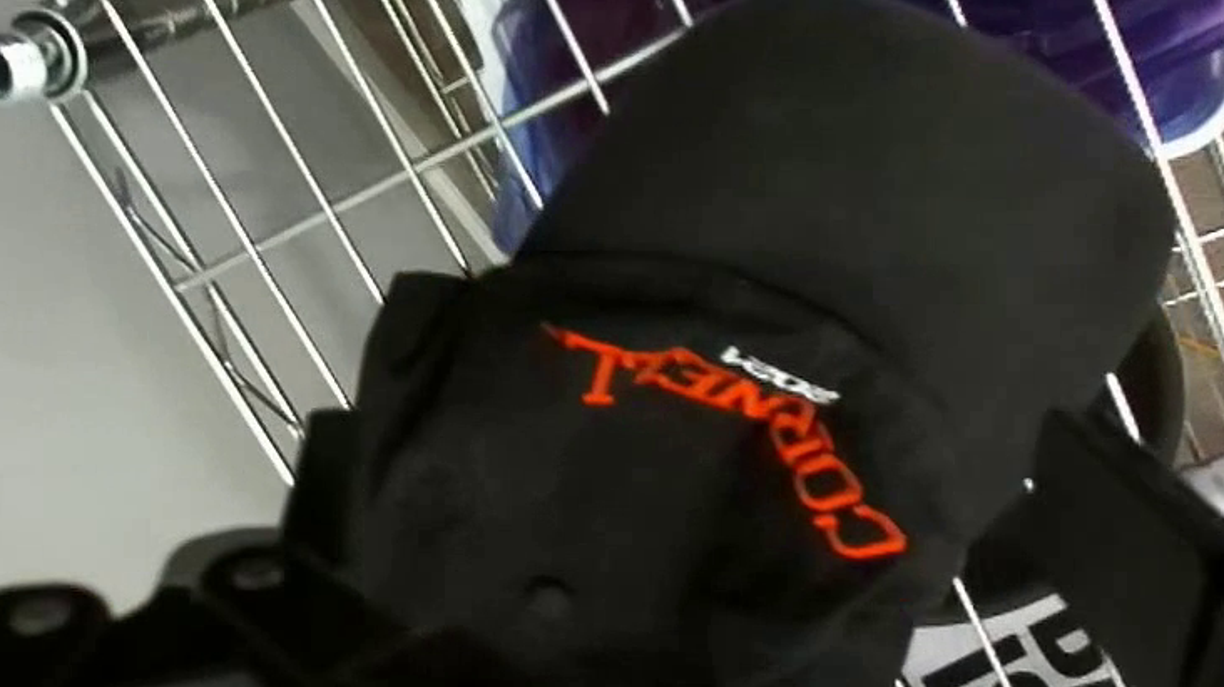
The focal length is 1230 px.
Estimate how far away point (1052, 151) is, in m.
0.270
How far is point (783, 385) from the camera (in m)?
0.310
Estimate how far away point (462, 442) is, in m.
0.336
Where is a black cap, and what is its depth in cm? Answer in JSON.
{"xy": [738, 318], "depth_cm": 29.9}
